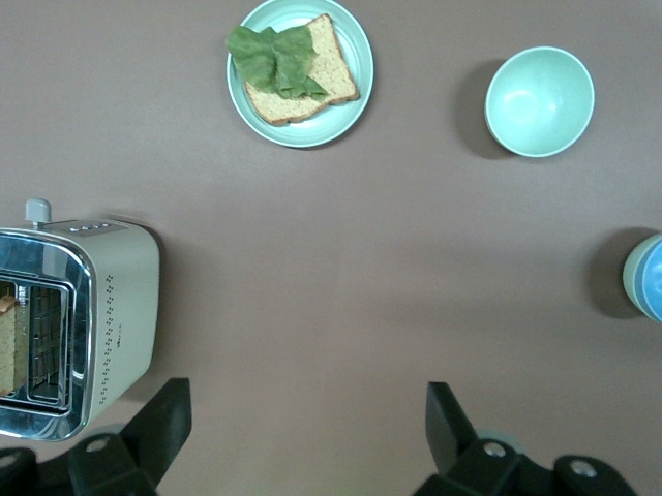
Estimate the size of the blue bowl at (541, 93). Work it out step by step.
Physical span ≈ 13.5 cm
Edge pixels: (539, 47), (539, 156)
Apparent span = 156 - 47 = 109 px
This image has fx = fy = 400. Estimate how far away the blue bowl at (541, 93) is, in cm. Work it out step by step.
Depth = focal length · physical span / apparent span = 400 · 13.5 / 109 = 49.5 cm
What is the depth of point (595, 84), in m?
0.550
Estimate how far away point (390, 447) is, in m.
0.647
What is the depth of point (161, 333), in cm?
63.3
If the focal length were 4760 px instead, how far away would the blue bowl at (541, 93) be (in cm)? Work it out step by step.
Depth = focal length · physical span / apparent span = 4760 · 13.5 / 109 = 589.5 cm
